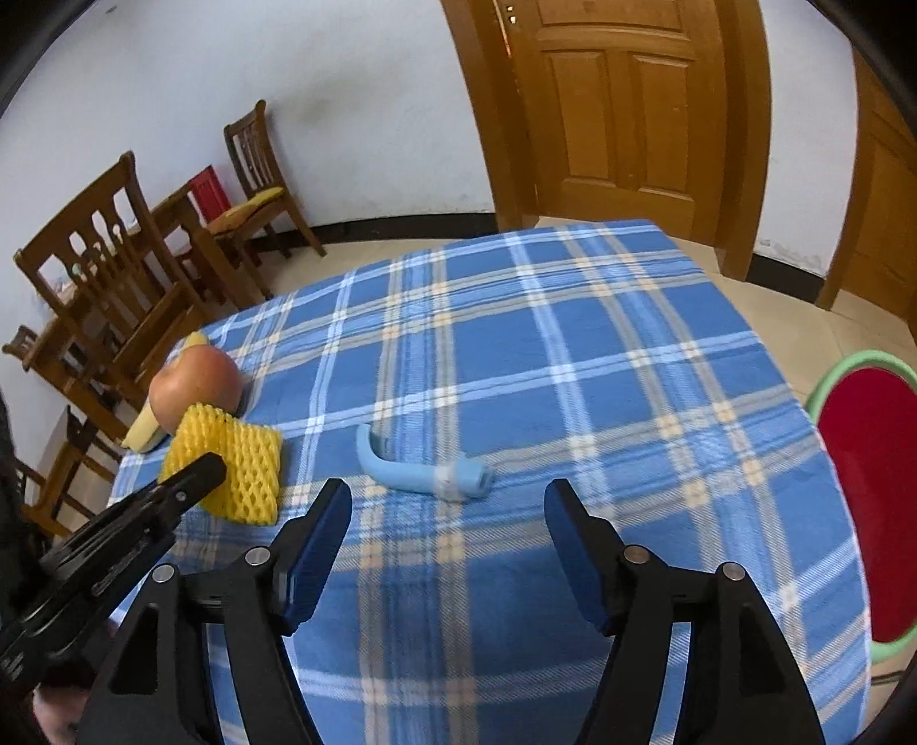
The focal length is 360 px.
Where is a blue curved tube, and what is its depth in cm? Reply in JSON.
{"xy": [422, 467], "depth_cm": 15.4}
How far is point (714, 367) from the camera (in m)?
0.163
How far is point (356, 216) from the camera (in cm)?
152.7
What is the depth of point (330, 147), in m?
1.220
